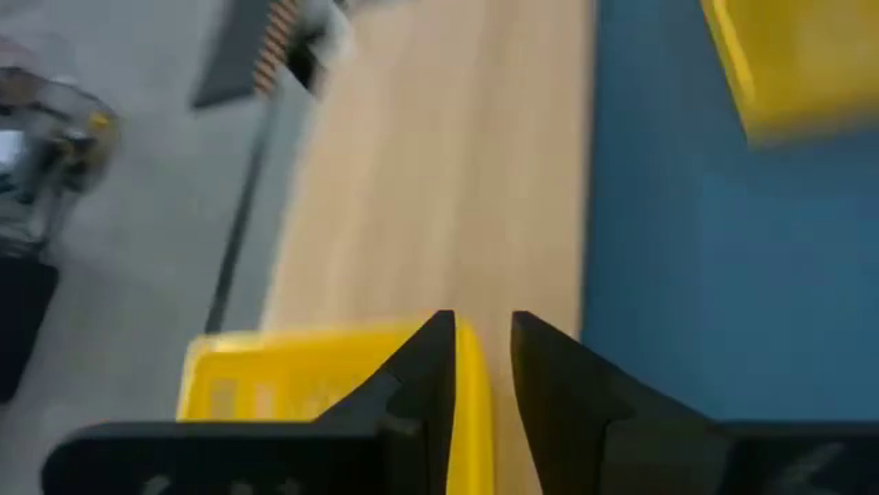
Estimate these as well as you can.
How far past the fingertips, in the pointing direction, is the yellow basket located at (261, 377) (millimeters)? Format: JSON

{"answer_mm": 95}

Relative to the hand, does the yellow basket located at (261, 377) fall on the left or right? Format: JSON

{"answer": "left"}

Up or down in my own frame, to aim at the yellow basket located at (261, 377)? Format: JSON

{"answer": "down"}

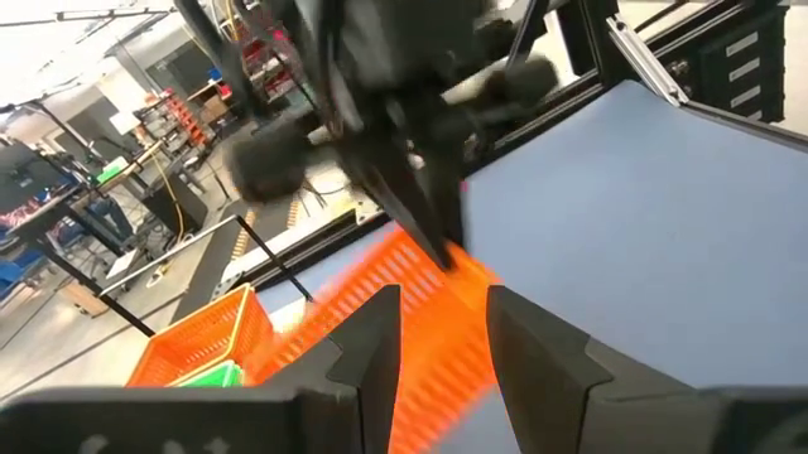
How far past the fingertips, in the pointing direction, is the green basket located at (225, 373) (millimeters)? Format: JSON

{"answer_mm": 191}

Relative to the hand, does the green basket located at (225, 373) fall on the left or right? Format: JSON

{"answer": "left"}

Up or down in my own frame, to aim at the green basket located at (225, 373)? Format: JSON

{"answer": "down"}

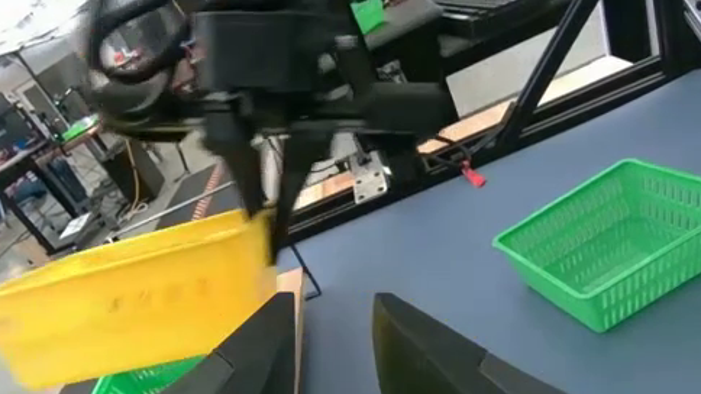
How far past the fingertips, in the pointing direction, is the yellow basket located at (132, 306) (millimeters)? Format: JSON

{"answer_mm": 123}

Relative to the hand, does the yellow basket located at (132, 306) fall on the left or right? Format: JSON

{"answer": "left"}

